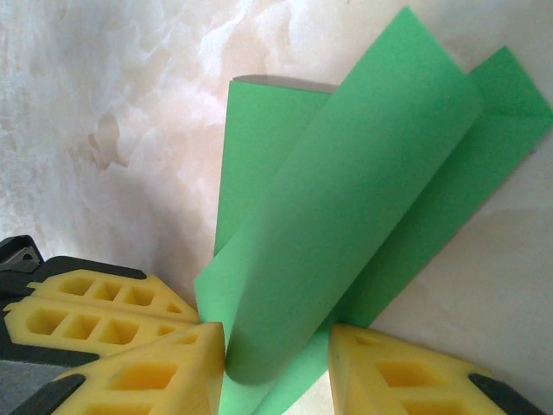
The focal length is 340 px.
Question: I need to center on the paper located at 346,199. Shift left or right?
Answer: Going by the photo, right.

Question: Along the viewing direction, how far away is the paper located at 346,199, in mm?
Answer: It's 69mm away.

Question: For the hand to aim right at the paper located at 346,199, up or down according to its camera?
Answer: Up, in the image.

